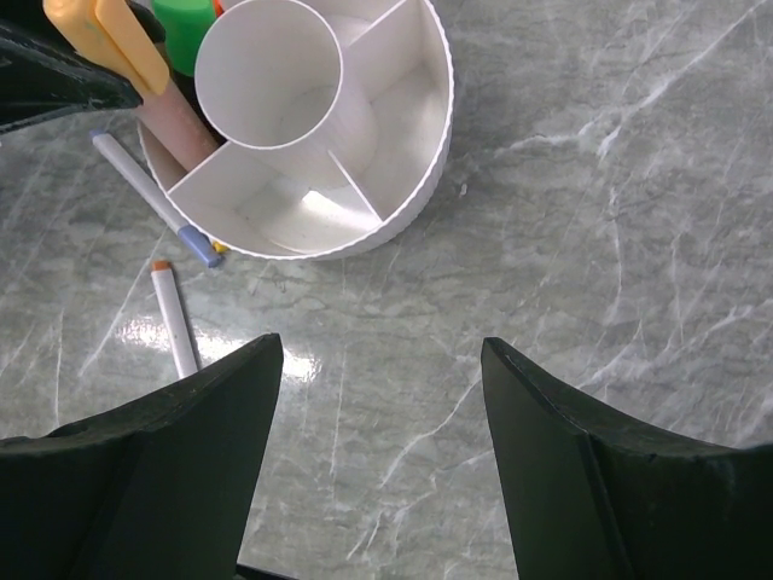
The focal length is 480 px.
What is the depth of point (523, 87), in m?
0.29
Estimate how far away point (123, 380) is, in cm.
33.1
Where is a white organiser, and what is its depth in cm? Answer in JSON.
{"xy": [245, 198], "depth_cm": 27.3}
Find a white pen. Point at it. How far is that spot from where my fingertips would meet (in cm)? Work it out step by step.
Where the fingertips would meet: at (378, 346), depth: about 14.9 cm
White pen: at (111, 150), depth: about 31.4 cm
Ahead = object depth - fingertip depth = 31.4 - 14.9 = 16.5 cm
Right of the fingertips: about -18.4 cm
Down from the fingertips: about -11.0 cm
Total distance = sqrt(ahead^2 + right^2 + down^2) = sqrt(16.5^2 + (-18.4)^2 + (-11.0)^2) = 27.1 cm
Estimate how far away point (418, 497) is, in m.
0.31
